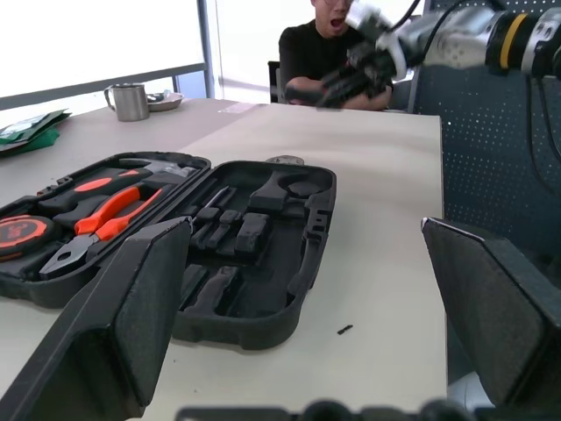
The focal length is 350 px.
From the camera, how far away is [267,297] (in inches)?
9.19

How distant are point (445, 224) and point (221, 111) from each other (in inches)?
29.33

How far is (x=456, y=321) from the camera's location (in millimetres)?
87

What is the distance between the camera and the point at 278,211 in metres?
0.32

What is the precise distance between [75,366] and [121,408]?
1.5cm

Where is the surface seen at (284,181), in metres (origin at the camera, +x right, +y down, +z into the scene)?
(0.006, -0.033, 0.379)

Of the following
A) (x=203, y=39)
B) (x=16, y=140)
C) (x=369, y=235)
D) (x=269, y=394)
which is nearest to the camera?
(x=269, y=394)

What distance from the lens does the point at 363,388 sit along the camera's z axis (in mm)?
180

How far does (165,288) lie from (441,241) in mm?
73

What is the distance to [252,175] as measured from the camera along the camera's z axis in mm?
401

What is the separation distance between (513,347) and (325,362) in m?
0.14

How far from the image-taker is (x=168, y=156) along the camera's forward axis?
0.43 metres

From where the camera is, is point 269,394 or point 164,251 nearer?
point 164,251

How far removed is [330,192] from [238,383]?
0.660 ft

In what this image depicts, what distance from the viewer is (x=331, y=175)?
0.36m

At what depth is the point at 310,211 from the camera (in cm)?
30.2

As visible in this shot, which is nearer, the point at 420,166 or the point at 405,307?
the point at 405,307

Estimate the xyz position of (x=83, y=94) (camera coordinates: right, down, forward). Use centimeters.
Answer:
(-54.4, -32.6, 95.8)

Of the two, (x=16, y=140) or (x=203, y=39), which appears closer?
(x=16, y=140)

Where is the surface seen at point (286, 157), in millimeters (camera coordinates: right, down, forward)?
(10, -76, 488)

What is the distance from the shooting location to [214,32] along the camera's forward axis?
1.41m

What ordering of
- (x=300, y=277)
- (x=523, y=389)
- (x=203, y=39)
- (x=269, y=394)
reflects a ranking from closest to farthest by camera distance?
1. (x=523, y=389)
2. (x=269, y=394)
3. (x=300, y=277)
4. (x=203, y=39)

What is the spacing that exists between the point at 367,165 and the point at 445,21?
185mm
